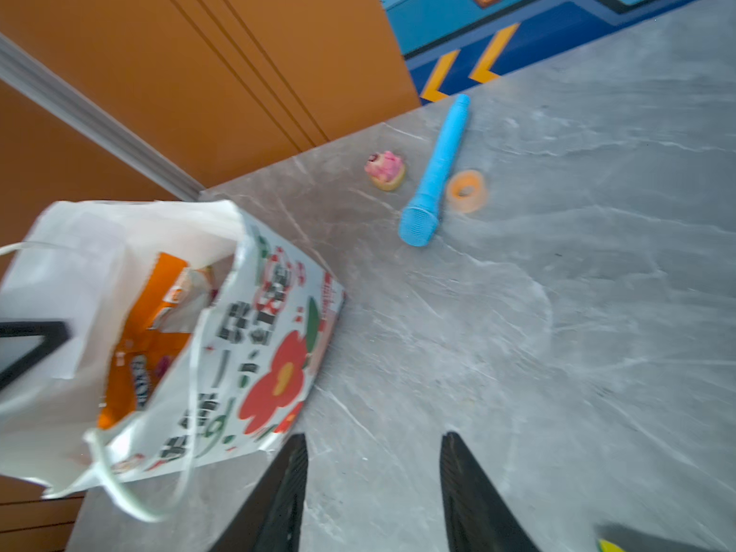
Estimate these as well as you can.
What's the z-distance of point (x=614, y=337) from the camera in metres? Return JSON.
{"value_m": 0.288}
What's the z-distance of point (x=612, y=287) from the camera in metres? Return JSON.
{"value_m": 0.304}
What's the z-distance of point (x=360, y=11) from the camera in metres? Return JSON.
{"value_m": 0.444}
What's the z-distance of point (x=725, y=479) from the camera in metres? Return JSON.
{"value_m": 0.227}
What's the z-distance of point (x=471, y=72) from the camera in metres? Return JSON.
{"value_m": 0.501}
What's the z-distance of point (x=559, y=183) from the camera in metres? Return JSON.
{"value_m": 0.369}
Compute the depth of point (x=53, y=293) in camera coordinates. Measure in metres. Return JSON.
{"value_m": 0.252}
